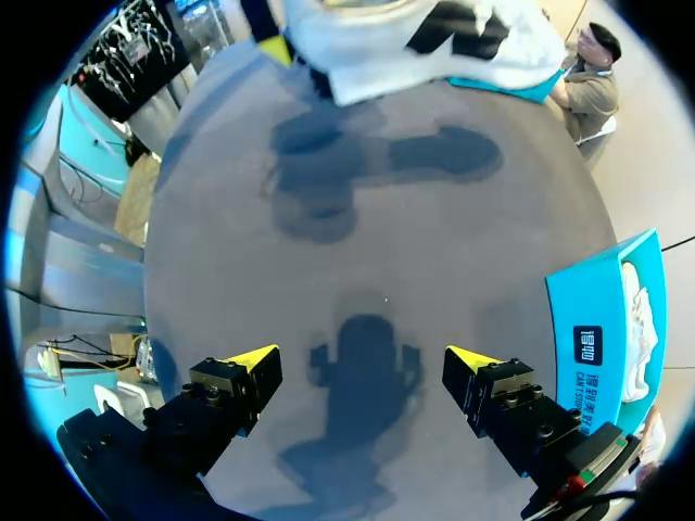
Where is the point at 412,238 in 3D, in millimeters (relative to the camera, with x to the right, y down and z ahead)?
(60, -35, 274)

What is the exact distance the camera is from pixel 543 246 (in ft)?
0.889

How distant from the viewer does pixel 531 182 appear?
292mm

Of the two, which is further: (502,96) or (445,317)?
(502,96)

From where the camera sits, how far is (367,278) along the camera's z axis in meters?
0.265

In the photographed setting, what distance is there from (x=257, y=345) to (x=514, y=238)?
37.3 cm

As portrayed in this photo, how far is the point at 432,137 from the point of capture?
30.4cm

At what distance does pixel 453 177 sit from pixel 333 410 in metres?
0.347

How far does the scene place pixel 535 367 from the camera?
23.8cm

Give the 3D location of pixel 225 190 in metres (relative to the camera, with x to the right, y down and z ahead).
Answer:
(-0.210, -0.117, 0.290)

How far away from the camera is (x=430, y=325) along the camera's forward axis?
0.833 feet

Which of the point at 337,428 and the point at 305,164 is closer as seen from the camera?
the point at 337,428

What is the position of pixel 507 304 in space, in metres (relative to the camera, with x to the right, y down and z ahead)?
(0.192, 0.050, 0.257)

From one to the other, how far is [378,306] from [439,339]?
8.3cm

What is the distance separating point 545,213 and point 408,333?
11.86 inches

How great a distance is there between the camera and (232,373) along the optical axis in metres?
0.066

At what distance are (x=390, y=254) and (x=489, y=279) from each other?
13.4 centimetres

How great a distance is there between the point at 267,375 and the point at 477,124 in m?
0.452

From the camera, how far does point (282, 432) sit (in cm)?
22.7

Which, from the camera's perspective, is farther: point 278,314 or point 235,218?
point 235,218

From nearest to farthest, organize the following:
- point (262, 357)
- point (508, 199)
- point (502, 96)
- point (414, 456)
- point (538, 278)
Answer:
point (262, 357), point (414, 456), point (538, 278), point (508, 199), point (502, 96)

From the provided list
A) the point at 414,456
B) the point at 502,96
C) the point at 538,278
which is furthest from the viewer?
the point at 502,96

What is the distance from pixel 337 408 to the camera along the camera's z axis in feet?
0.773
